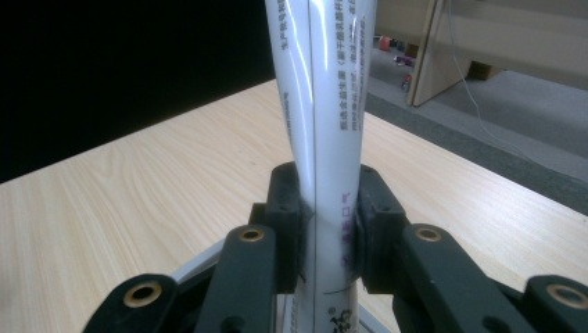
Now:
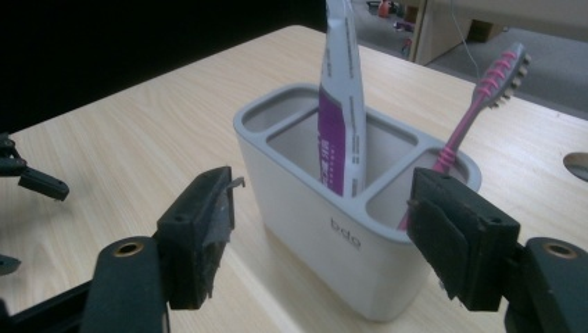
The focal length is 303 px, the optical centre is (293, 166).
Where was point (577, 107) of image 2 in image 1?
[581, 154]
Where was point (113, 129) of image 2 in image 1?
[59, 207]
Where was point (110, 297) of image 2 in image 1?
on the gripper
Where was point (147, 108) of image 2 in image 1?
[105, 179]
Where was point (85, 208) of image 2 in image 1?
out of view
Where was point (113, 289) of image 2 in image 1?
on the gripper
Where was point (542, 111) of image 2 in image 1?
[562, 211]
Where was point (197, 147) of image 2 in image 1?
[151, 242]
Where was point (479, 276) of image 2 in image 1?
on the gripper
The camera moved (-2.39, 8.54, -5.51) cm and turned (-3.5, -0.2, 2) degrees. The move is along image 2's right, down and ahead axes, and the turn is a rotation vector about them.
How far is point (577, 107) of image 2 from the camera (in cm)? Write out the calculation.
Same point in image 1: (581, 154)
Lens distortion: small
Corrected for the turn = (581, 154) rotated by (3.5, 0.2, -2) degrees = (584, 125)
Disparity in y = 125 - 107 = 18 px
Pixels from centre = 125 - 166 = -41 px
Depth = (focal length * move down - pixels from centre * move ahead) / disparity = (303 * 8.54 - (-41) * (-5.51)) / 18 = (2587.62 - 225.91) / 18 = 2361.71 / 18 = 131.2 cm
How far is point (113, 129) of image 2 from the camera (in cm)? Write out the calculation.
Same point in image 1: (59, 207)
Lens distortion: small
Corrected for the turn = (59, 207) rotated by (3.5, 0.2, -2) degrees = (64, 196)
Disparity in y = 196 - 129 = 67 px
Pixels from centre = 196 - 166 = 30 px
Depth = (focal length * move down - pixels from centre * move ahead) / disparity = (303 * 8.54 - 30 * (-5.51)) / 67 = (2587.62 - (-165.3)) / 67 = 2752.92 / 67 = 41.1 cm
